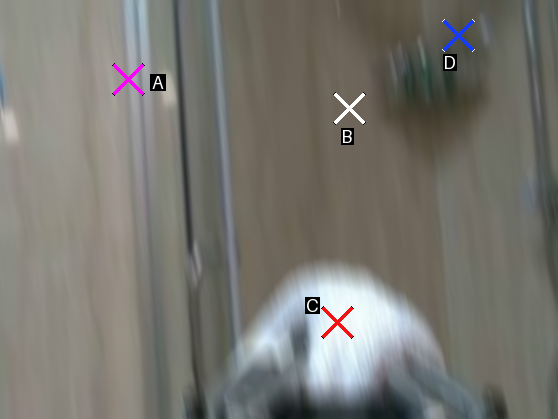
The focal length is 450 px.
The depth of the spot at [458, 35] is 121.6 cm.
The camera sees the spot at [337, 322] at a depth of 17.6 cm.
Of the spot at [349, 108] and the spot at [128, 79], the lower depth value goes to the spot at [128, 79].
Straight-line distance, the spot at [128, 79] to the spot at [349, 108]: 57.6 cm.
